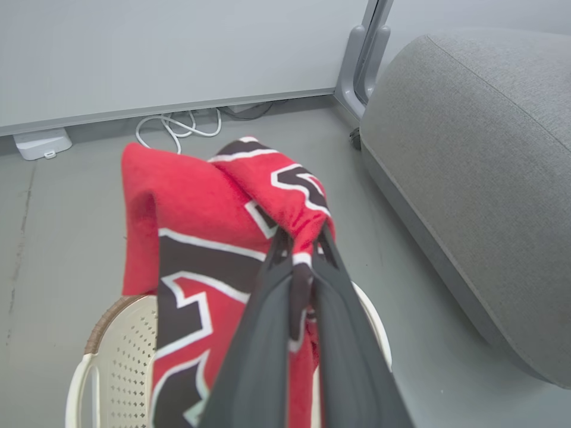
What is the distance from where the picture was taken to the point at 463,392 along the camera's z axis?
43.7 centimetres

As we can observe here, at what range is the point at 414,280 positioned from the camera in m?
0.546

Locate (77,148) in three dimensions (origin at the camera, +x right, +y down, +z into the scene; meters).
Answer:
(-0.454, -0.143, 0.657)

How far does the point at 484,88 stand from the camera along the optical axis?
0.356 meters

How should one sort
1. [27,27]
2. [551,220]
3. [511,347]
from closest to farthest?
[551,220]
[511,347]
[27,27]

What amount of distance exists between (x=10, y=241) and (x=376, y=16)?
882 mm

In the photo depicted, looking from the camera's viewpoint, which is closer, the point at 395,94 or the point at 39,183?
the point at 395,94

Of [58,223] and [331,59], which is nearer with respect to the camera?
[58,223]

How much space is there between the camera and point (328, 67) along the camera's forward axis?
72.7 centimetres

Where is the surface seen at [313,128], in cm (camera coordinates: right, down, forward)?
(8.0, -23.8, 79.2)

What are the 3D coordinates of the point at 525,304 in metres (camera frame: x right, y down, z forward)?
(0.299, 0.113, 0.332)

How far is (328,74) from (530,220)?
59.9cm

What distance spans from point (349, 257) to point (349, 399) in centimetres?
52.7

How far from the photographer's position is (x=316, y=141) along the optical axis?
0.758 m

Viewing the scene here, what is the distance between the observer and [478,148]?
357mm

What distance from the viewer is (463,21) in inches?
29.59

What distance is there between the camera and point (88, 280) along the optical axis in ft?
1.615

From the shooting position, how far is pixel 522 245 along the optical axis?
0.323 meters

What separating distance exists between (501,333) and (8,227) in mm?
816

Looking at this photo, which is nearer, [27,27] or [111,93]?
[27,27]

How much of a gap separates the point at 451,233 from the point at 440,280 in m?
0.173

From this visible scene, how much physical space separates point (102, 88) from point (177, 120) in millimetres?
181

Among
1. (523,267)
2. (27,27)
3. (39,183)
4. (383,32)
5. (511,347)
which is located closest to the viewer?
(523,267)
